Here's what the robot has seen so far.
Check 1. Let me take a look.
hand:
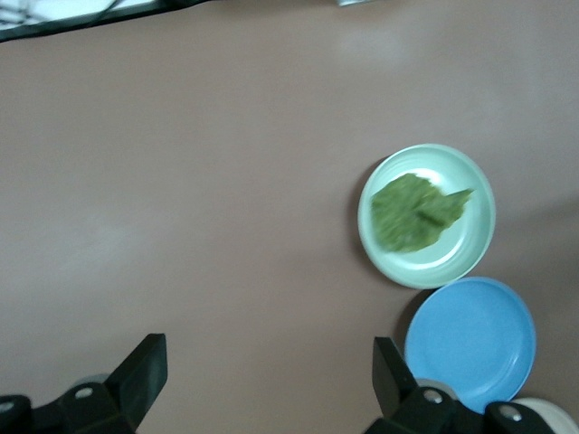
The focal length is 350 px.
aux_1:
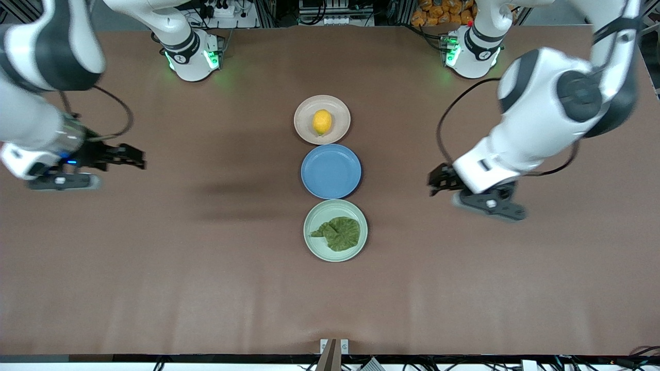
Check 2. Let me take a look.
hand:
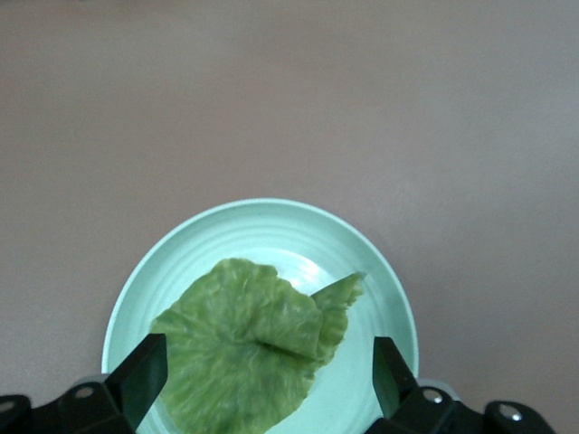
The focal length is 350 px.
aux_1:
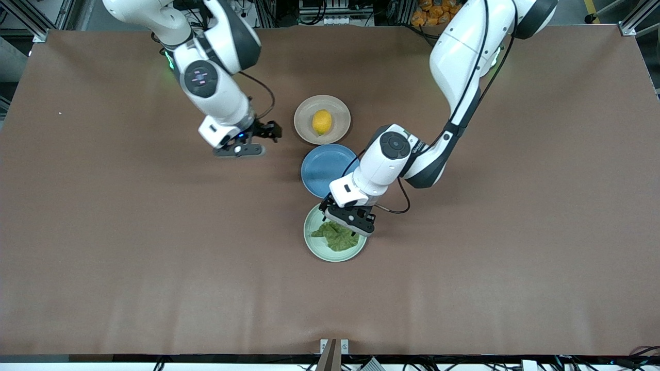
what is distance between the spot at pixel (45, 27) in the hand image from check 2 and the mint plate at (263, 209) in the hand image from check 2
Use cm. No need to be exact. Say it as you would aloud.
Twenty-seven centimetres
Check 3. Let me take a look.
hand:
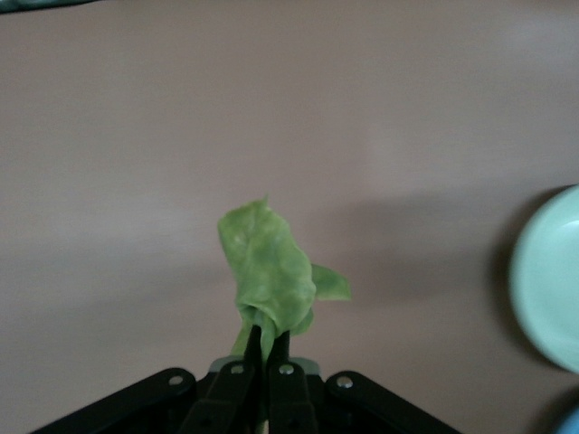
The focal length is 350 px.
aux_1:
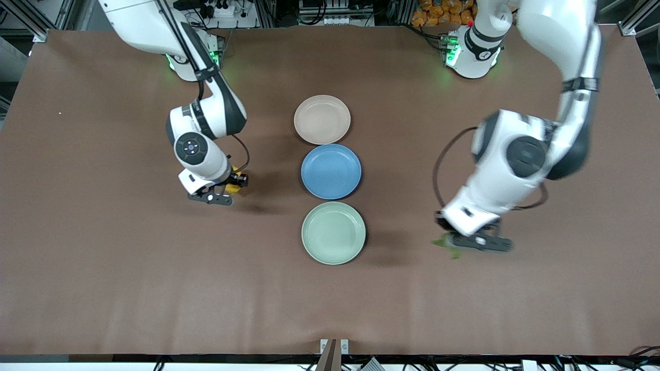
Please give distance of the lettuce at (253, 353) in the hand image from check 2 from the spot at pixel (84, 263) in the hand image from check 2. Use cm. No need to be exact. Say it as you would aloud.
Fifteen centimetres
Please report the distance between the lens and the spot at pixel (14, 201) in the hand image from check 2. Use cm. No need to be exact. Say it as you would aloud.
Twenty-seven centimetres
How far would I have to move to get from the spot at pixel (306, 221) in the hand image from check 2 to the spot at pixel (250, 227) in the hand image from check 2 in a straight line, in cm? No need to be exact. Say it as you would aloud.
Four centimetres
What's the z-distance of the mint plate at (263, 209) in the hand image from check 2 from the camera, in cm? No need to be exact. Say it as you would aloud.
Twenty-six centimetres
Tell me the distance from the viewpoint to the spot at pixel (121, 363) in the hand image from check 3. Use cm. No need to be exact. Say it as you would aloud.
Forty-two centimetres
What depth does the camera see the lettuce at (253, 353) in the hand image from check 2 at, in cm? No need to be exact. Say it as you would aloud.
Twenty-three centimetres
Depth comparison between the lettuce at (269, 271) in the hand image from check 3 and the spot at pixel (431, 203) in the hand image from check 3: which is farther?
The spot at pixel (431, 203) in the hand image from check 3
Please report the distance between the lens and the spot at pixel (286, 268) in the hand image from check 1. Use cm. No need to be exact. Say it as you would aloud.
Fifty centimetres
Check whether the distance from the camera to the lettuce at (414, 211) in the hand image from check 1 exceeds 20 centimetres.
Yes
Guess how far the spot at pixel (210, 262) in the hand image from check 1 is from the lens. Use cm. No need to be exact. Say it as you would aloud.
Forty-nine centimetres
